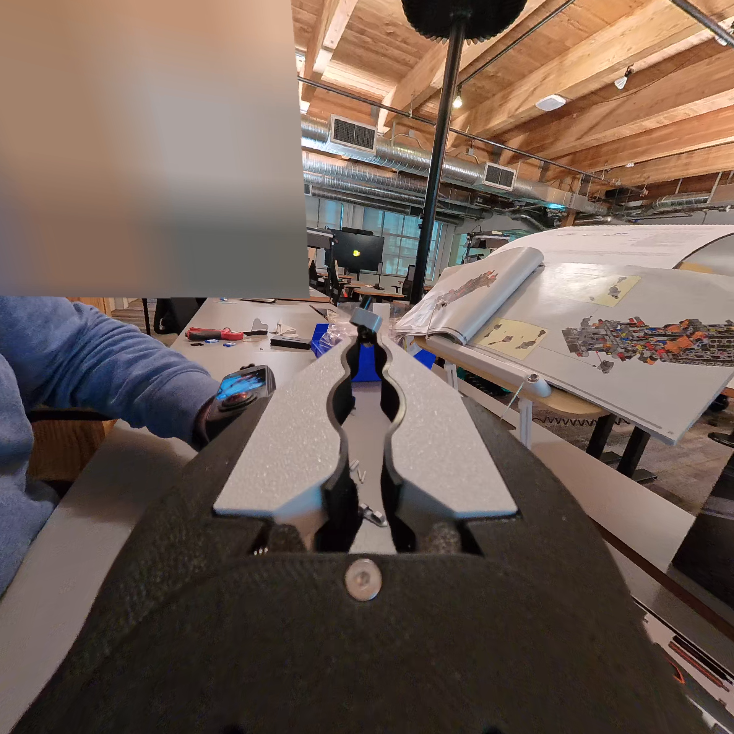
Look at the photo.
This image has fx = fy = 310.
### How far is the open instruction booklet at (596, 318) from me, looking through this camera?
0.37m.

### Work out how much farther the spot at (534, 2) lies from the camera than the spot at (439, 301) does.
1.81m.

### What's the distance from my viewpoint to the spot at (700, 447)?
2.37m.

